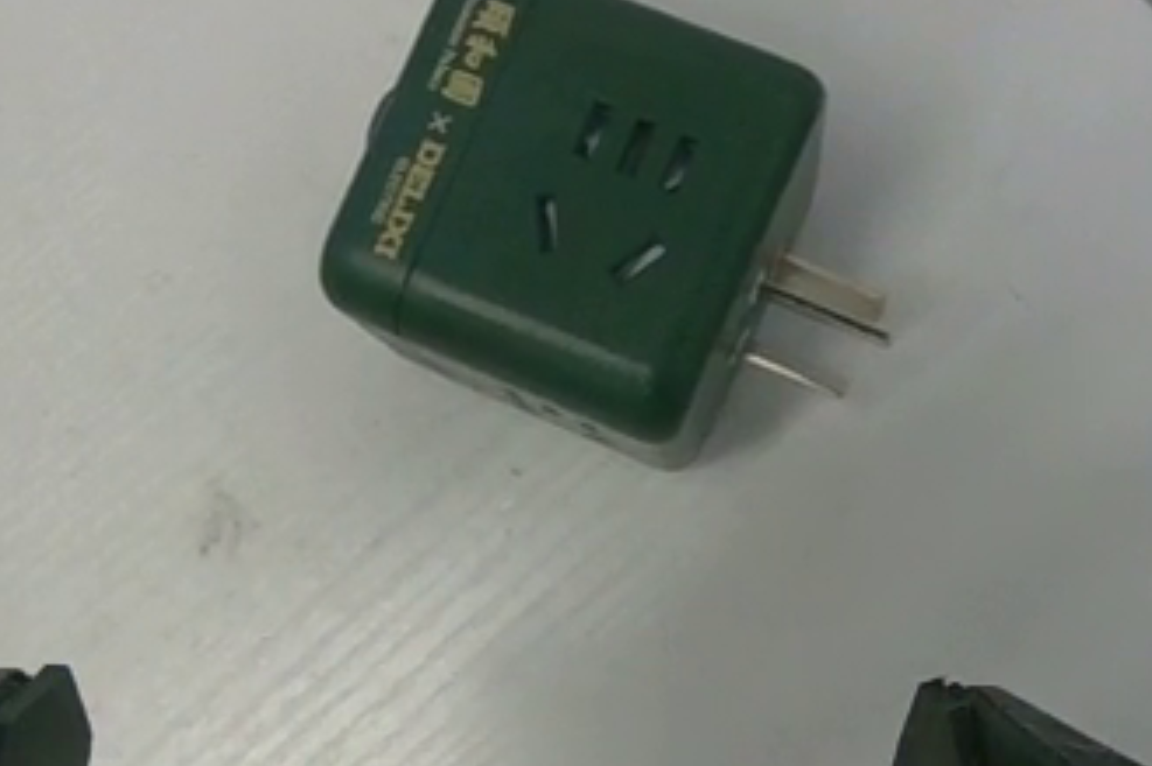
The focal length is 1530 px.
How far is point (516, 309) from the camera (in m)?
0.209
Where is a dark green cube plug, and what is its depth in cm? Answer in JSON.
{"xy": [576, 204], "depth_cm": 20.9}
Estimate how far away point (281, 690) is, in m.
0.270
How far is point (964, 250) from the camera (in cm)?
25.8
